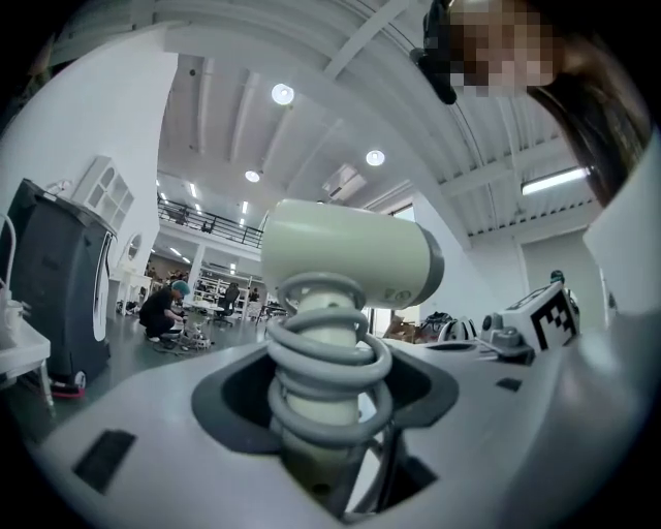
Of point <239, 232> and point <298, 143>, the one with the larger depth is point <239, 232>.
The depth of point <415, 214> exceeds that of point <459, 287> by one hundred thirty-three centimetres.
Between point <233, 159> and point <419, 175>, the more distant from the lens is point <233, 159>.
Point <310, 177> sits five hundred sixty-one centimetres from the camera.
Measured point to point, point <298, 143> and point <415, 214> are four hundred thirty-five centimetres apart.
Point <419, 175> and point <233, 159> sit about six hundred sixty-three centimetres from each other.
